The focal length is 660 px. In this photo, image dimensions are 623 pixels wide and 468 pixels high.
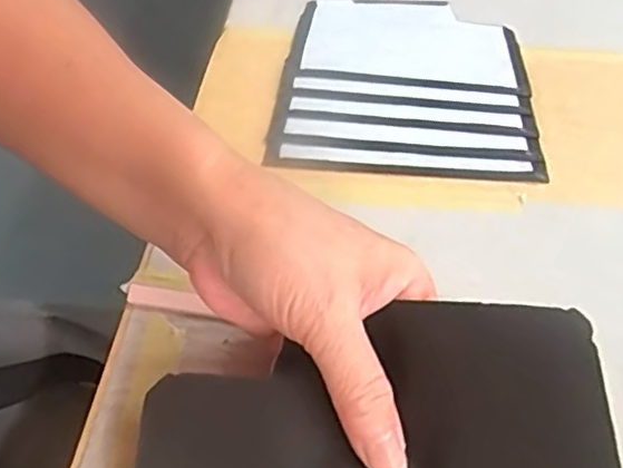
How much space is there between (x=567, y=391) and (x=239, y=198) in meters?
0.137

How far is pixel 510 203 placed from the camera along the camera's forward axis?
378 mm

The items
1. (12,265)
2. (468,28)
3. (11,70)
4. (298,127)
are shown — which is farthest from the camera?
(12,265)

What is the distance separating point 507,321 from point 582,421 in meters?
0.041

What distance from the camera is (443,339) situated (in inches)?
9.85

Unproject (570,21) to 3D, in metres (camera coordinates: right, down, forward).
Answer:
(0.368, -0.302, 0.887)

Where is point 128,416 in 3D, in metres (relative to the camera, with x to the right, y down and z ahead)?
(-0.073, 0.072, 0.286)

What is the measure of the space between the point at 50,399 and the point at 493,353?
27.4 centimetres

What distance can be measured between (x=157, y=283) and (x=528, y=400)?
18.2 centimetres

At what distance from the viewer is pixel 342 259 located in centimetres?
25.1

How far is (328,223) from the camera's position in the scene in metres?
0.259

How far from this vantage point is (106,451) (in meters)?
0.277

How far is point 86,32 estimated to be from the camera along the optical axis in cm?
29.9

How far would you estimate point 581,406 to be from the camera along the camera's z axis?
0.762ft

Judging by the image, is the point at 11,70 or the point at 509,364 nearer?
the point at 509,364

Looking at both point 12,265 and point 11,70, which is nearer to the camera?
point 11,70

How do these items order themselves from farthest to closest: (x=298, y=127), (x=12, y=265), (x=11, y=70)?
1. (x=12, y=265)
2. (x=298, y=127)
3. (x=11, y=70)

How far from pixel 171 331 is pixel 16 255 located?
0.974ft

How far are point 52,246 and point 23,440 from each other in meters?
0.201

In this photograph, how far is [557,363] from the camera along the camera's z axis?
0.238m

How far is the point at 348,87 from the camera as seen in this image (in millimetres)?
445

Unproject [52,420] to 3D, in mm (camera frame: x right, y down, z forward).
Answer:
(-144, 103, 403)

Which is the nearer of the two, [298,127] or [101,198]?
[101,198]
